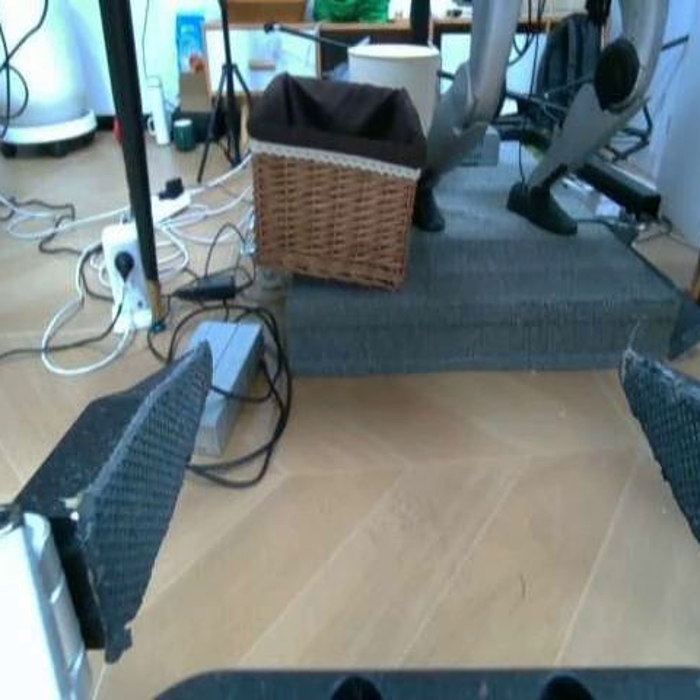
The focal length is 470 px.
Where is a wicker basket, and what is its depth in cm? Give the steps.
Pixel: (331, 210)
Edge pixels: (255, 205), (408, 227)
Span in pixels = √((408 - 255)² + (227 - 205)²) = 155 px
Physical span ≈ 28.4 cm
Depth = focal length × physical span / span in pixels = 470 × 28.4 / 155 = 86.1 cm
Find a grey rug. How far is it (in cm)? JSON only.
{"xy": [500, 295], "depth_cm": 91.8}
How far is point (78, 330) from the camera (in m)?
1.052
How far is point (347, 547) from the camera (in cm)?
65.5
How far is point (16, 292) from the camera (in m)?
1.181
